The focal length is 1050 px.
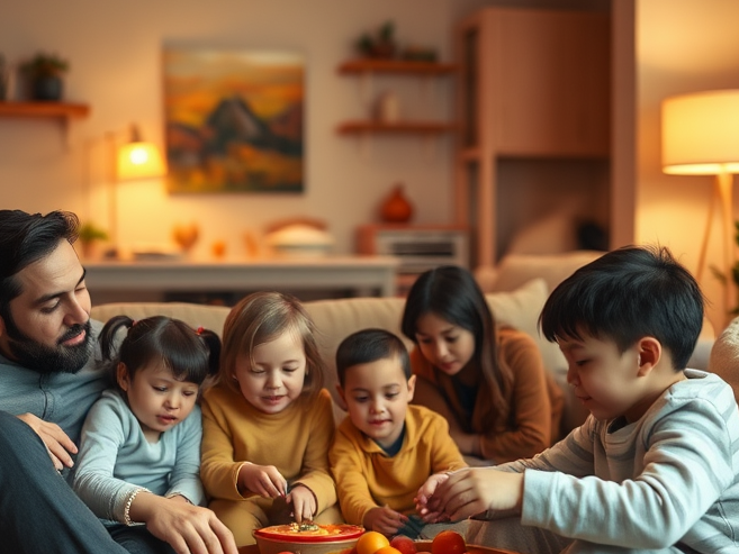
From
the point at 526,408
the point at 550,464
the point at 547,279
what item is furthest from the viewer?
the point at 547,279

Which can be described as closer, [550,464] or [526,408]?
[550,464]

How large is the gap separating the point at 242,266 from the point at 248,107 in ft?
4.14

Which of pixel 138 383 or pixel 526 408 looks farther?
pixel 526 408

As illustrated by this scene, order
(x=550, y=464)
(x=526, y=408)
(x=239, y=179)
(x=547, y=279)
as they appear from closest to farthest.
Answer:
(x=550, y=464)
(x=526, y=408)
(x=547, y=279)
(x=239, y=179)

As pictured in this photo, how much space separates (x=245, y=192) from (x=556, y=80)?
1.82 meters

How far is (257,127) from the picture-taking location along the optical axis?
235 inches

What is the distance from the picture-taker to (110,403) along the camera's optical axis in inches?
80.1

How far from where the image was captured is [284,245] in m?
5.54

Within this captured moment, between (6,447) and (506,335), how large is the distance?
137cm

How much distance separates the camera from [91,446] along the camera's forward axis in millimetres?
1926

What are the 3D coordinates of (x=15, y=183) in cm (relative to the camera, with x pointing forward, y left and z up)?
(569, 193, 51)

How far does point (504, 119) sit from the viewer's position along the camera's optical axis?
5.85 m

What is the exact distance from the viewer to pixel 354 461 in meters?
2.19

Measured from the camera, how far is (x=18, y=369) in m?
2.03

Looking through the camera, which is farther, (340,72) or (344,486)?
(340,72)

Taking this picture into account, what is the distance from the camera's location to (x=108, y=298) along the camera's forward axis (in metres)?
5.67

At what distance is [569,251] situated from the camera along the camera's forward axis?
621cm

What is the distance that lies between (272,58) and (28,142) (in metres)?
1.43

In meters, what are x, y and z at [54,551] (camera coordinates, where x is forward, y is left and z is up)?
(1.57, 0.48, -0.42)

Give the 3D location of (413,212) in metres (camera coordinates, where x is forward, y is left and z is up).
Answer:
(6.22, -0.25, 0.37)

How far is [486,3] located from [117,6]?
6.97 ft

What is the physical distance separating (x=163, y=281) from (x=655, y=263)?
135 inches
